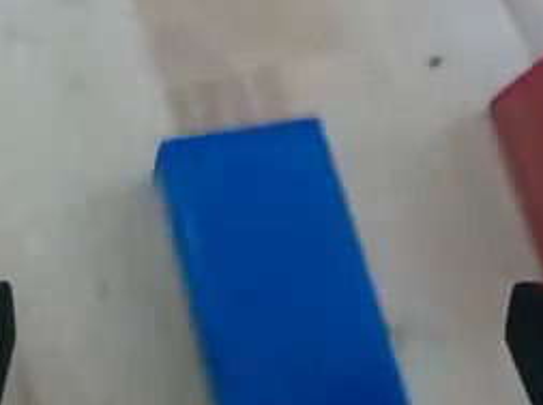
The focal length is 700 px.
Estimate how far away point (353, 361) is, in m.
0.114
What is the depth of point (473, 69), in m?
0.155
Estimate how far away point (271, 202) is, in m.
0.120
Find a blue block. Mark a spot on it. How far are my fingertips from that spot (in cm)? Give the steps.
Where the fingertips would meet: at (259, 306), depth ≈ 11.0 cm
Blue block: at (305, 382), depth ≈ 11.2 cm
Forward = object depth − fingertip depth = 11.2 − 11.0 = 0.2 cm
Right of the fingertips ≈ 0.8 cm
Down from the fingertips ≈ 1.3 cm
Straight-line distance = √(forward² + right² + down²) = √(0.2² + 0.8² + 1.3²) = 1.5 cm
